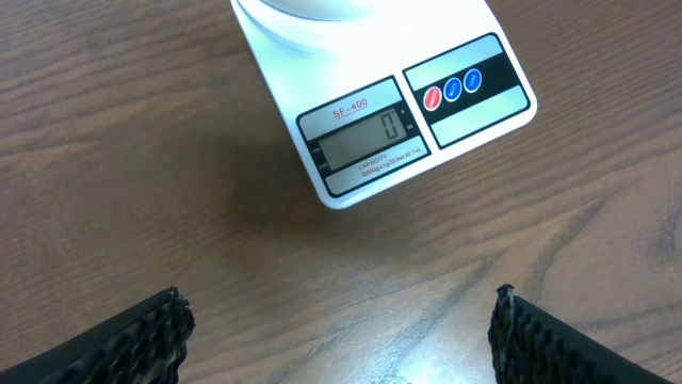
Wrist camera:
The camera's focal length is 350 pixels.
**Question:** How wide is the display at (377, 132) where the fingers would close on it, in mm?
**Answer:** 20 millimetres

